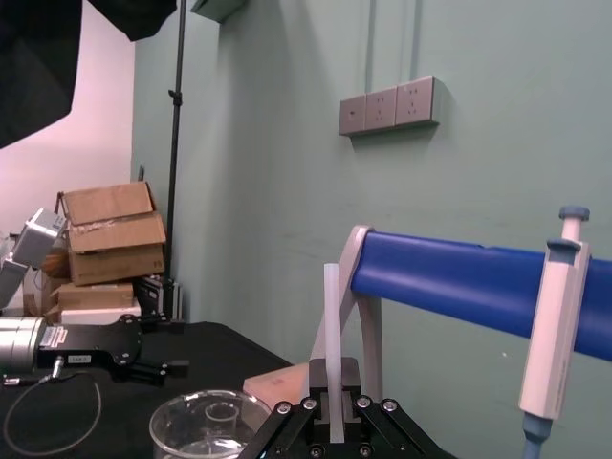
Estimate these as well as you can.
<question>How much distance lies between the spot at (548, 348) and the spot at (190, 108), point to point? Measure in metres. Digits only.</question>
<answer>1.792</answer>
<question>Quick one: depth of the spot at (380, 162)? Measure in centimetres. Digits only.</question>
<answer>89.0</answer>
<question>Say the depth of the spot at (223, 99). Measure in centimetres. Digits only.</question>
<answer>149.6</answer>
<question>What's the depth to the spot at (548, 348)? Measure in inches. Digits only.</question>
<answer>9.5</answer>
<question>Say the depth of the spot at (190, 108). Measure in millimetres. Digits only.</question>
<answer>1748</answer>
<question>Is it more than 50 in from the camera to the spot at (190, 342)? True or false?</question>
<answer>false</answer>
